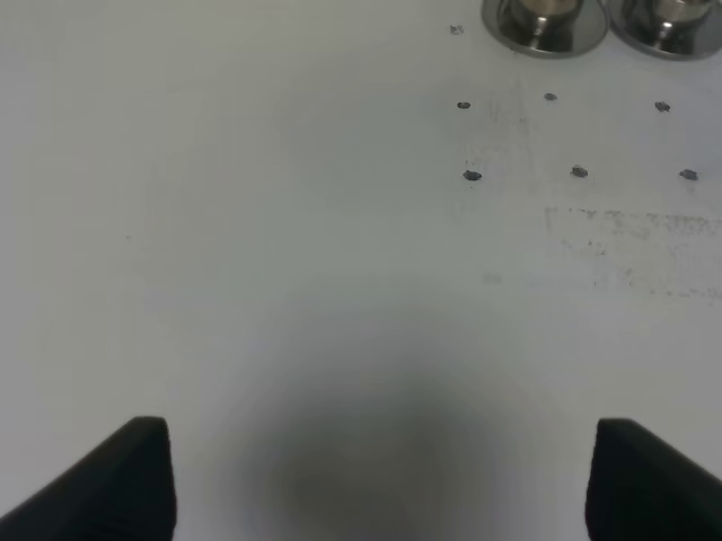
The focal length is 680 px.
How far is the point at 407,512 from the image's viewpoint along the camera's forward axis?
30.9cm

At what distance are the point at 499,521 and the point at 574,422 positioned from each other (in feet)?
0.208

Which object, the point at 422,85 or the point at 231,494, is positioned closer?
the point at 231,494

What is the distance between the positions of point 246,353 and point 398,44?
27.3 centimetres

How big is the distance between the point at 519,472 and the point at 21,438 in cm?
23.4

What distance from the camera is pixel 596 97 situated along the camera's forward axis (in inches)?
18.77

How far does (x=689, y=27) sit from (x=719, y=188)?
14.6 centimetres

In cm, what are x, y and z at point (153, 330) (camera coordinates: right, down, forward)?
(-10.8, 3.4, 36.1)

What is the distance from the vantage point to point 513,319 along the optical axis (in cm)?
37.0

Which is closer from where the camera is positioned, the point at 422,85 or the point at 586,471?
the point at 586,471

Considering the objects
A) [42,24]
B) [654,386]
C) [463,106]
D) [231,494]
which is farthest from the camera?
[42,24]

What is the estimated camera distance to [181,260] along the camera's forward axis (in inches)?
15.30

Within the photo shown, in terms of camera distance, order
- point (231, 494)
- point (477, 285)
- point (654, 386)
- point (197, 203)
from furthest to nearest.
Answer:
point (197, 203)
point (477, 285)
point (654, 386)
point (231, 494)

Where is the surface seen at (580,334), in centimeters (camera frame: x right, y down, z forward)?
(11.7, 3.6, 36.5)

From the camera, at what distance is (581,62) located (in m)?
0.499

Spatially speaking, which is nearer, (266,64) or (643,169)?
(643,169)

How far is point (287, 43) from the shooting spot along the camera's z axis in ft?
1.659

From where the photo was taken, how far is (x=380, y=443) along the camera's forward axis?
328mm

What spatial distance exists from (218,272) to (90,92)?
180 mm

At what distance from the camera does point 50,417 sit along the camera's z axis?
333 mm

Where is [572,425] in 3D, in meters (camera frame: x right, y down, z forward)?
(0.103, 0.077, 0.335)

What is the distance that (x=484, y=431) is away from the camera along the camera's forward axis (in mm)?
332

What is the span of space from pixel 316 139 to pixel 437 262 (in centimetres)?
12.2
